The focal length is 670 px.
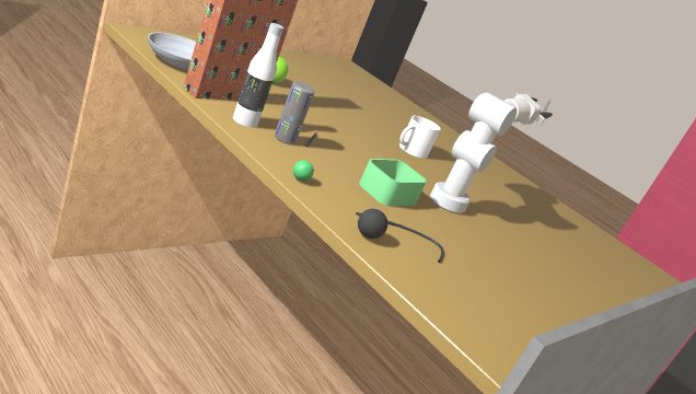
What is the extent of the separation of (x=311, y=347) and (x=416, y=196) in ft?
3.08

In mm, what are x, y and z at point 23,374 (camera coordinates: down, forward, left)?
(453, 1661, 828)

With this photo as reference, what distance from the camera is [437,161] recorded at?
1814 millimetres

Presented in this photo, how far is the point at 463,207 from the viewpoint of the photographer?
152.9 centimetres

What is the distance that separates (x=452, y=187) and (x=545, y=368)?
23.58 inches

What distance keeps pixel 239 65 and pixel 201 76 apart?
102 mm

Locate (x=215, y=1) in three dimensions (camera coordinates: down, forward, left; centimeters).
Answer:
(-43.0, 147.6, 29.3)

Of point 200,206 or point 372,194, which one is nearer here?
point 372,194

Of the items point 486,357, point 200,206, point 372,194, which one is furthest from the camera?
point 200,206

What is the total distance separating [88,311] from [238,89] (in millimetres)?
854

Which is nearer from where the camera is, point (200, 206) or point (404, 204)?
point (404, 204)

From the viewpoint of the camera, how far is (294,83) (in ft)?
4.82

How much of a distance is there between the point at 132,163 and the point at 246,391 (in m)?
0.80

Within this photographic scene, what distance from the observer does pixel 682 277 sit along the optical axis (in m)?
2.67

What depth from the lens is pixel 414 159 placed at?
5.765 ft

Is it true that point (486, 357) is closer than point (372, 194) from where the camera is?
Yes

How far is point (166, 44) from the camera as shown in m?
1.75

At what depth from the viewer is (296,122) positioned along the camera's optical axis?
1489 mm

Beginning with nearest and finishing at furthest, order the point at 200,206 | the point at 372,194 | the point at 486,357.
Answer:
the point at 486,357 → the point at 372,194 → the point at 200,206

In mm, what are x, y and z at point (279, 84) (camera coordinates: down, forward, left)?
(-315, 1883, 193)

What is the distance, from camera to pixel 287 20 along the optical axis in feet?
5.29

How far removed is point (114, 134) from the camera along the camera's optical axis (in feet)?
6.56

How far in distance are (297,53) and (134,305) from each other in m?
0.99
